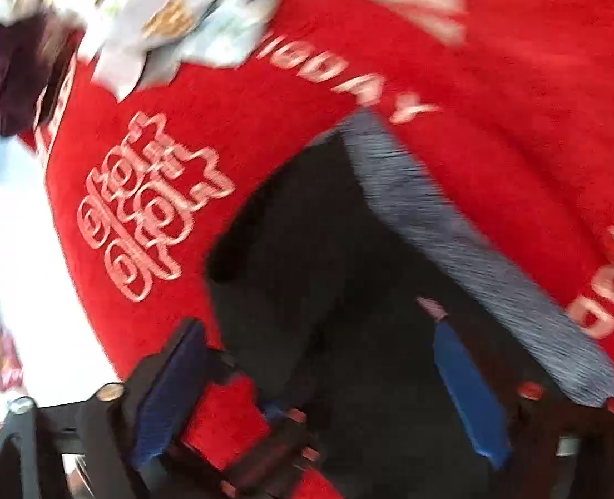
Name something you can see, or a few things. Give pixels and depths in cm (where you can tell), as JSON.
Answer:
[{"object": "red blanket", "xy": [577, 73]}, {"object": "pants", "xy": [327, 241], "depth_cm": 22.9}]

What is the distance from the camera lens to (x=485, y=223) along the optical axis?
0.706 feet

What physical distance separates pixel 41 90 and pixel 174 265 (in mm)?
525

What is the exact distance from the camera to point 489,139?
21.6cm

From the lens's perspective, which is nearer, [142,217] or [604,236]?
[604,236]

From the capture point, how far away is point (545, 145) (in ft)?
0.619

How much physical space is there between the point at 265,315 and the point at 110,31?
32.5cm

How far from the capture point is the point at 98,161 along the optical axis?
353 mm

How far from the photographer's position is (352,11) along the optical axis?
24.8cm

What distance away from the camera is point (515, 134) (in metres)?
0.207

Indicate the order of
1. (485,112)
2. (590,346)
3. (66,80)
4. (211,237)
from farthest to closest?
(66,80), (211,237), (485,112), (590,346)

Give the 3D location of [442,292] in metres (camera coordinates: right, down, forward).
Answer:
(0.086, 0.028, 0.205)

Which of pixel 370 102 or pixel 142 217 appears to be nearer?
pixel 370 102

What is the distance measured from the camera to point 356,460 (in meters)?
0.208

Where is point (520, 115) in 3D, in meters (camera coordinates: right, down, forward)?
(0.152, -0.093, 0.195)

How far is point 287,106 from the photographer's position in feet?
0.887

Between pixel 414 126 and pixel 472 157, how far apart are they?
49mm

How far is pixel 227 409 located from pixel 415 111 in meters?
0.293
